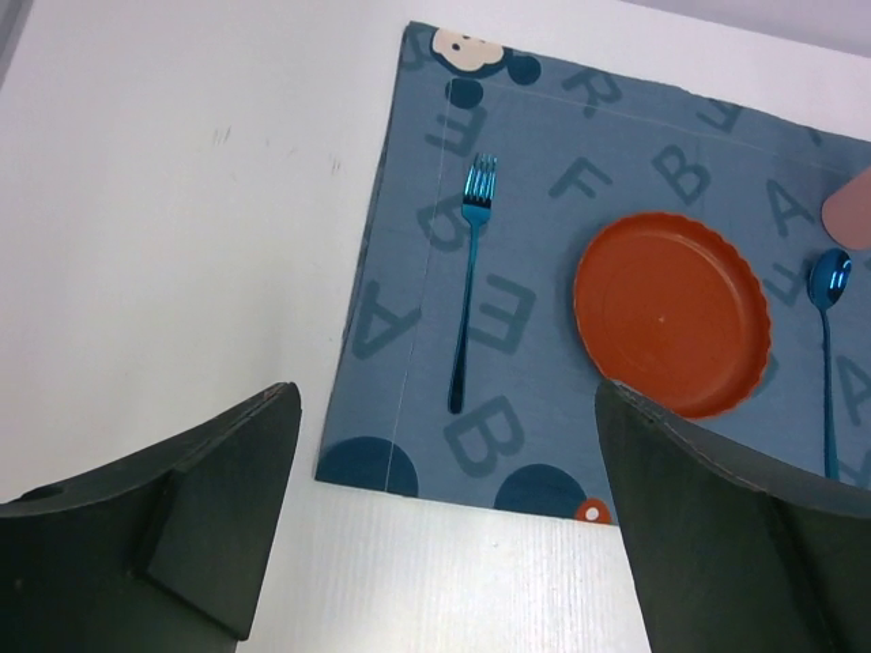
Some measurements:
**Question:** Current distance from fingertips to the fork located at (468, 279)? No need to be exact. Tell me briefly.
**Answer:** 28 cm away.

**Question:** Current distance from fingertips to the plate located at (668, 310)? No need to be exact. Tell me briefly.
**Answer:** 35 cm away.

